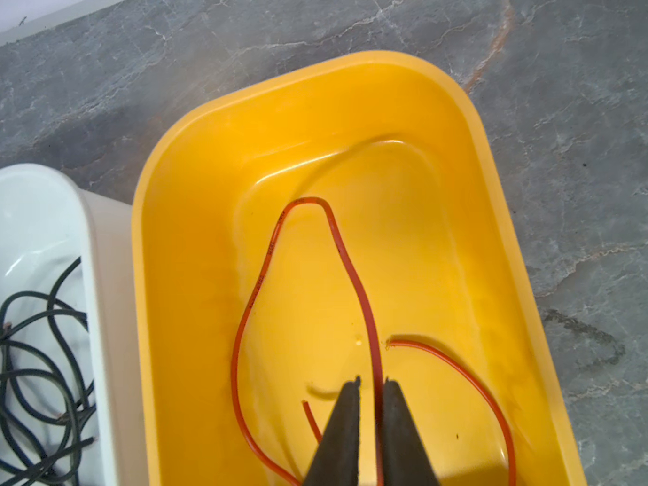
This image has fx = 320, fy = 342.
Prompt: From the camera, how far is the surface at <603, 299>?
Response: 15.1 cm.

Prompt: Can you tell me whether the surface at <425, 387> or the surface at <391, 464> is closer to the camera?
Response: The surface at <391, 464>.

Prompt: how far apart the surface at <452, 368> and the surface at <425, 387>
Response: 1.8 cm.

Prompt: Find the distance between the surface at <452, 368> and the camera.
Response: 17.0 cm.

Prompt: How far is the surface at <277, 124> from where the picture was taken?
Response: 16.8 cm.

